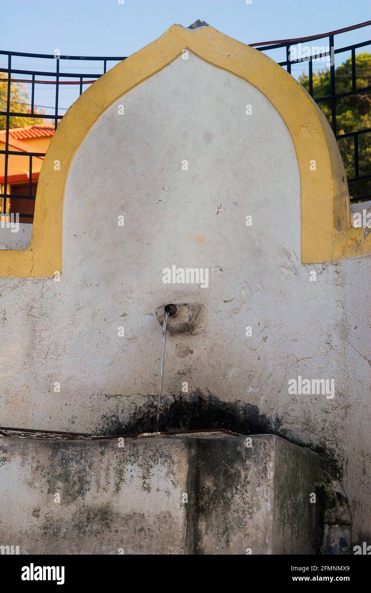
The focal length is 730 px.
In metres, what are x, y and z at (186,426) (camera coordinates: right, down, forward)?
(0.00, 0.91, 5.08)

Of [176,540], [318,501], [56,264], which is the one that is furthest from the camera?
[56,264]

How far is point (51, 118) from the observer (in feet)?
22.0

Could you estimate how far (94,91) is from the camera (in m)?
5.67

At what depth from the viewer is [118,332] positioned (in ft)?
17.6

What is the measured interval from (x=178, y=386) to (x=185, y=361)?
0.19m

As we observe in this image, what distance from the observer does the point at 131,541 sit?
3816 millimetres

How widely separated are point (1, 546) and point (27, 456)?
0.49 metres

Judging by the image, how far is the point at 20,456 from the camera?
404 cm

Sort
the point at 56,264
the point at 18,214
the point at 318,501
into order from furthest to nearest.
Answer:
the point at 18,214, the point at 56,264, the point at 318,501

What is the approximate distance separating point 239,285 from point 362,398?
3.86 ft

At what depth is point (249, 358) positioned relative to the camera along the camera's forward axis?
5109mm

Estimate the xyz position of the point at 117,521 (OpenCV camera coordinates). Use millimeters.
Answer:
(-357, 1187, 3852)

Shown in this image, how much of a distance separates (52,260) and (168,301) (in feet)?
3.08

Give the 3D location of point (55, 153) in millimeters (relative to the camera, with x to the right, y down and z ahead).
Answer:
(-1003, -1105, 5641)

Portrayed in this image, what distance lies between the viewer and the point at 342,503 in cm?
464

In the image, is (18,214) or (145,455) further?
(18,214)

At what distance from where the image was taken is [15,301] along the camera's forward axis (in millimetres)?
5426

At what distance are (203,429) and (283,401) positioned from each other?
90 centimetres

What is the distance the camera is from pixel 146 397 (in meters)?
5.23

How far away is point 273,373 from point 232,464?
1.18 metres

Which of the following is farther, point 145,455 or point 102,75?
point 102,75

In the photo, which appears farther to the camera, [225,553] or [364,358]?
[364,358]
